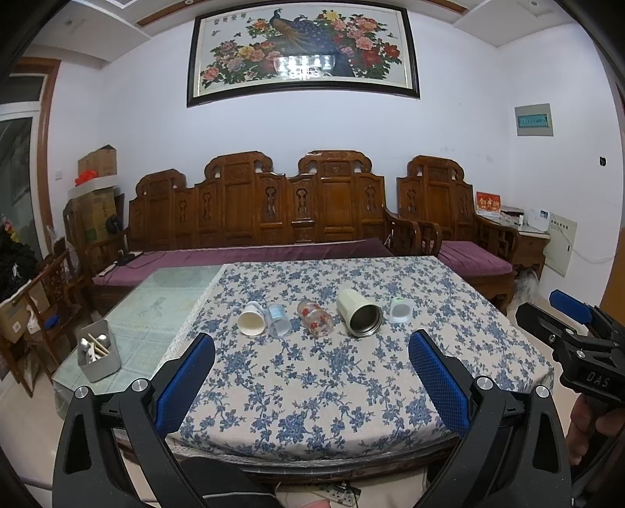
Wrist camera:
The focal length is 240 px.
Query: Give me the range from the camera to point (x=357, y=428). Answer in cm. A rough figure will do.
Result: 34 cm
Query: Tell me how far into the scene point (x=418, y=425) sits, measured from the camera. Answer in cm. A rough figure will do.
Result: 32 cm
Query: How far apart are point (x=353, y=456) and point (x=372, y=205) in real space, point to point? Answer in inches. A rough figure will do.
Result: 62 in
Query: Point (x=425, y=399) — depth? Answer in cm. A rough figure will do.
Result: 37 cm
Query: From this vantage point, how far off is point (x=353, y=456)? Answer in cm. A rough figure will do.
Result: 33 cm
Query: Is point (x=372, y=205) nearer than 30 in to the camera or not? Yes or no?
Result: no
